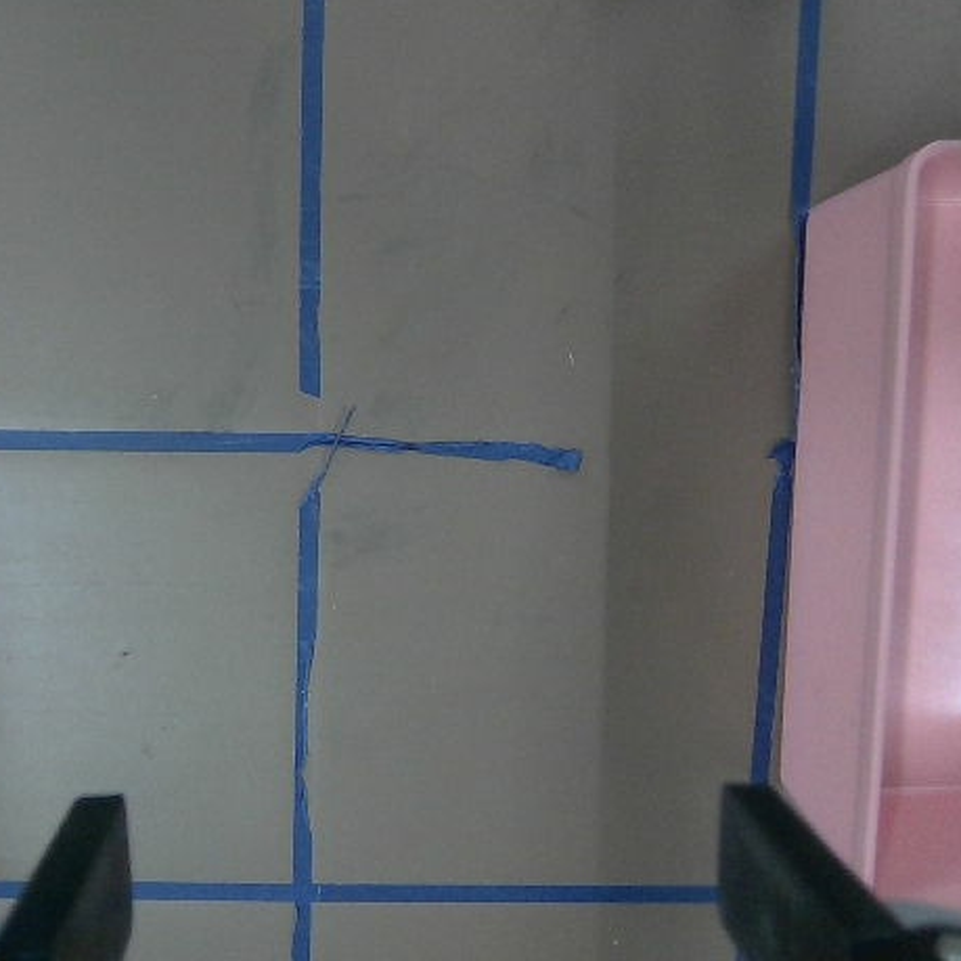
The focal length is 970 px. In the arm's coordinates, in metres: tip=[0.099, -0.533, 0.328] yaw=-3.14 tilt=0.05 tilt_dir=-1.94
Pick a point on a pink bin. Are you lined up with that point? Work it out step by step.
Pink bin: at (888, 436)
Spot straight below the gripper: (364, 540)
Offset right in the picture ≈ 0.207 m
Offset up in the picture ≈ 0.051 m
Picture right, in the arm's axes = (cos(yaw), sin(yaw)) = (cos(-3.14), sin(-3.14)) = (-1.000, -0.002)
Picture up, in the arm's axes = (-sin(yaw), cos(yaw)) = (0.002, -1.000)
Move = offset right × picture right + offset up × picture up = 0.207 × (-1.000, -0.002) + 0.051 × (0.002, -1.000) = (-0.207, -0.051) m
New position = tip + move = (0.099, -0.533) + (-0.207, -0.051) = (-0.108, -0.584) m
Distance to move = √((-0.207)² + (-0.051)²) = 0.213 m
Lined up (within 0.02 m)? 0.213 ≥ 0.02, so no
